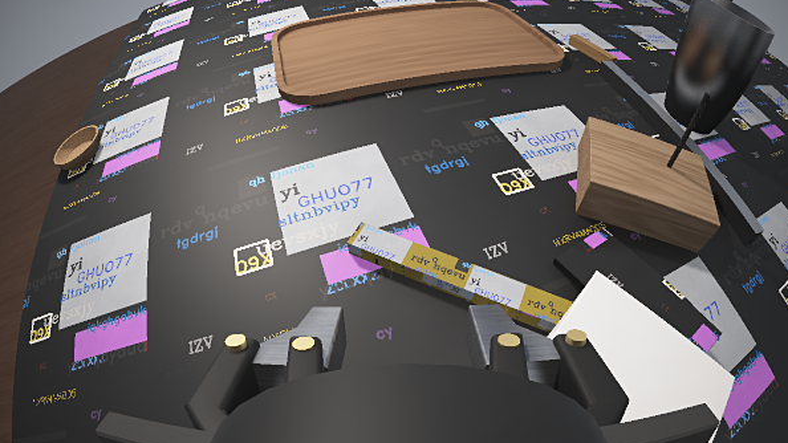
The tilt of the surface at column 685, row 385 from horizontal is 0°.
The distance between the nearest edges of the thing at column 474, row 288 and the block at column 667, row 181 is 7.7 centimetres.
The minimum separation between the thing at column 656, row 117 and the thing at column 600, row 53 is 1.7 centimetres.
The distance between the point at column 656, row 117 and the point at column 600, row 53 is 12.9 centimetres.
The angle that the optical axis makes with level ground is 51°.
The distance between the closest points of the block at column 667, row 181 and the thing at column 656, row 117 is 2.0 centimetres.
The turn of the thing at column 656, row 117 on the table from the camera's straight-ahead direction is 11°.
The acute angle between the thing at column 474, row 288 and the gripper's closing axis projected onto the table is 26°.
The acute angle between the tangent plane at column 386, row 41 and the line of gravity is 90°.
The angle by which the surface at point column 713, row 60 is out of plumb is 3°.
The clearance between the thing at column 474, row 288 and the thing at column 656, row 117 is 18.6 centimetres.
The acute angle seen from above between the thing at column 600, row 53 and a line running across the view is 59°.
